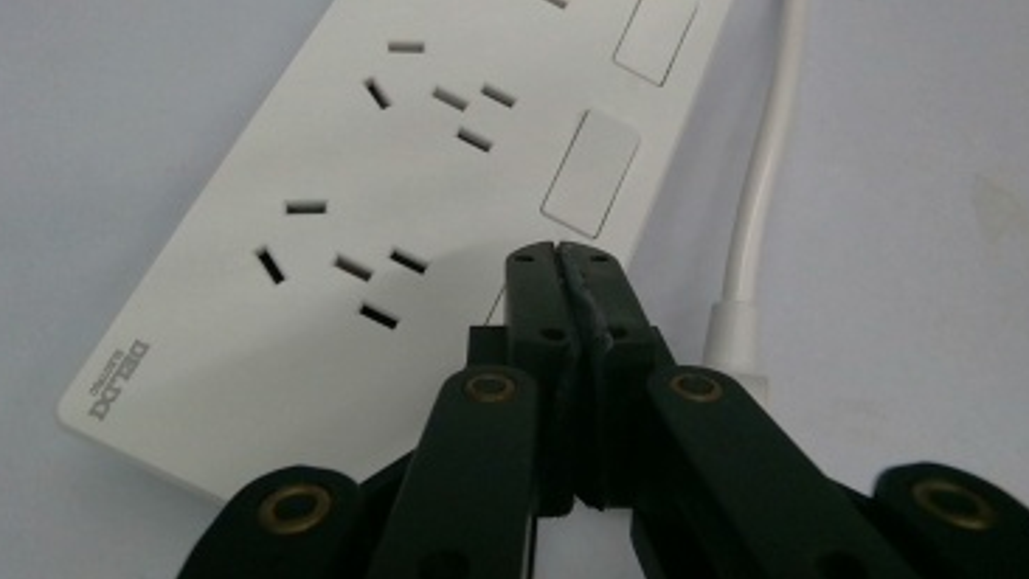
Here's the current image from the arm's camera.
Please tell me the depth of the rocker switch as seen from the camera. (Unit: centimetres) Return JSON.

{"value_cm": 13.8}

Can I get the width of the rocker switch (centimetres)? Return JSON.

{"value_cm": 1.5}

